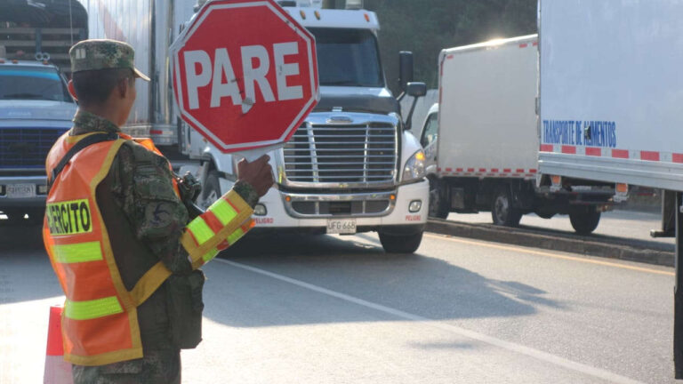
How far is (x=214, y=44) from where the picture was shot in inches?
142

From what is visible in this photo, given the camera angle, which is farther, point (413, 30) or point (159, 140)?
point (413, 30)

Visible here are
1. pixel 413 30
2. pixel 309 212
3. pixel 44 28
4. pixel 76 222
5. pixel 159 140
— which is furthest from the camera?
pixel 413 30

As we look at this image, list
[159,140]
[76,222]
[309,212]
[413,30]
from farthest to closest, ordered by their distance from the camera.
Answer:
1. [413,30]
2. [159,140]
3. [309,212]
4. [76,222]

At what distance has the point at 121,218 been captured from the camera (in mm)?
3213

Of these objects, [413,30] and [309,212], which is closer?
[309,212]

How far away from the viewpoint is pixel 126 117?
3.35m

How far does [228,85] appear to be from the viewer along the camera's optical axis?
3.53 meters

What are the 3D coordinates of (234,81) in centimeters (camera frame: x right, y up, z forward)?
(-35, 36, 354)

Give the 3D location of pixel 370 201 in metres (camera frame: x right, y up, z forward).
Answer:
(0.34, -0.11, 12.95)

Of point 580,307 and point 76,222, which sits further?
point 580,307

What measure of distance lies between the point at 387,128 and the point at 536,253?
2.83 metres

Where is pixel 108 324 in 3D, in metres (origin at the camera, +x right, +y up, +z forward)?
(-0.69, -0.39, 3.23)

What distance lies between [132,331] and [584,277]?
9.02 metres

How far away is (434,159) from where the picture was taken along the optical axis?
21.3 meters

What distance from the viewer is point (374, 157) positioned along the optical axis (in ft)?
42.9

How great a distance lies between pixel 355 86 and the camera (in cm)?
1384

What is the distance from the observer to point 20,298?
988 centimetres

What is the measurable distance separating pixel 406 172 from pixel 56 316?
31.3 ft

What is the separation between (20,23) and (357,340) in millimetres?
13666

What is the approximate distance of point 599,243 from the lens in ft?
46.3

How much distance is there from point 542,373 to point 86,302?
14.0 feet

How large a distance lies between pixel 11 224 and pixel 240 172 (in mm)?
15635
